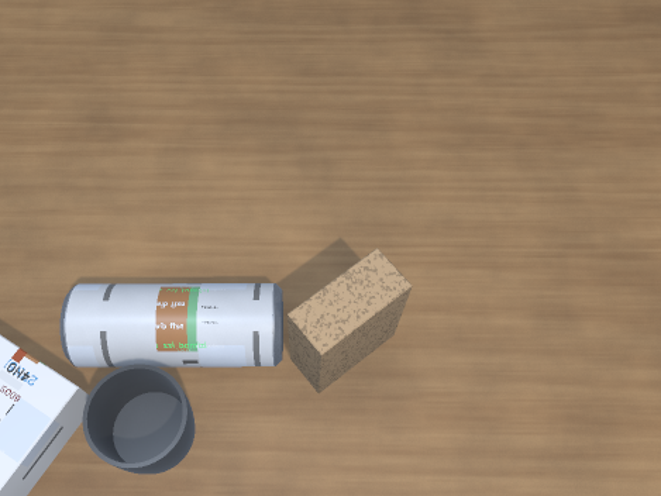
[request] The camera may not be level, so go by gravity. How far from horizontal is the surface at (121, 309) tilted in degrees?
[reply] 3
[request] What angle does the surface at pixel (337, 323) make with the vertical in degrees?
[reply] 90
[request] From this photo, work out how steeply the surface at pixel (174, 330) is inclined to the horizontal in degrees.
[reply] 26
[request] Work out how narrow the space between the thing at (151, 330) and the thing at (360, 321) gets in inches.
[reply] 0.2
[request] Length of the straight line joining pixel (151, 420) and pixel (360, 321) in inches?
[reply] 6.2
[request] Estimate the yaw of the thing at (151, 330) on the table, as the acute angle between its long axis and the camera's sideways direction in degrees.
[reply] 1
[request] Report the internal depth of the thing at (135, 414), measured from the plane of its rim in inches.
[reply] 1.8
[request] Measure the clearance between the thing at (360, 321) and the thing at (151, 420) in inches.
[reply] 2.7
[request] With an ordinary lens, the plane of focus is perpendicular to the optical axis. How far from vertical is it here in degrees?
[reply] 64
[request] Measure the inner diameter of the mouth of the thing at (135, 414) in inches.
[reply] 2.1
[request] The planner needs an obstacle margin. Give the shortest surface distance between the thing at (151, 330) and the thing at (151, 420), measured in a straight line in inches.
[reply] 0.3
